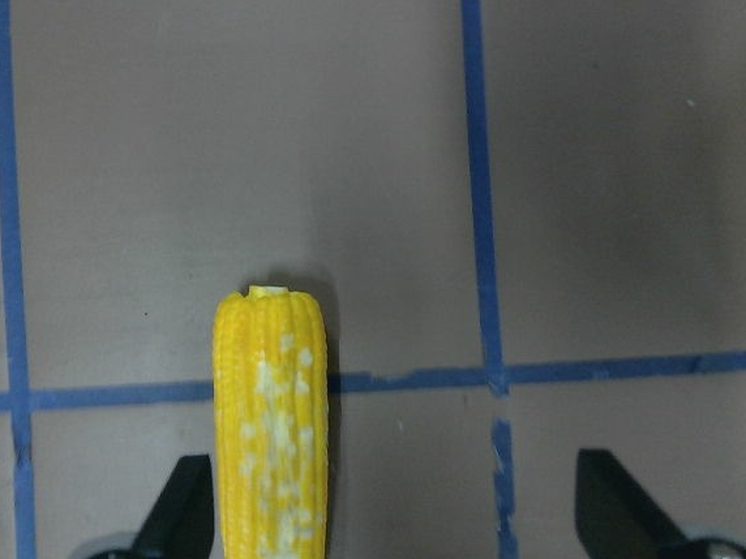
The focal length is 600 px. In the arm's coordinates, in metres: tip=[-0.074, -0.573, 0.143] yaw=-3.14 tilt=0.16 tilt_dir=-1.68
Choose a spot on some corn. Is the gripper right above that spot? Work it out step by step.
Corn: pixel (270, 372)
Spot straight below the gripper: (365, 379)
Gap right in the picture ≈ -0.042 m
Gap up in the picture ≈ 0.012 m
Picture right, in the arm's axes = (cos(yaw), sin(yaw)) = (cos(-3.14), sin(-3.14)) = (-1.000, -0.002)
Picture up, in the arm's axes = (-sin(yaw), cos(yaw)) = (0.002, -1.000)
Move = gap right · picture right + gap up · picture up = -0.042 · (-1.000, -0.002) + 0.012 · (0.002, -1.000) = (0.042, -0.012) m
New position = tip + move = (-0.074, -0.573) + (0.042, -0.012) = (-0.032, -0.585) m
Length of the move = √(0.042² + (-0.012)²) = 0.044 m
Lined up (within 0.02 m)? 0.044 ≥ 0.02, so no
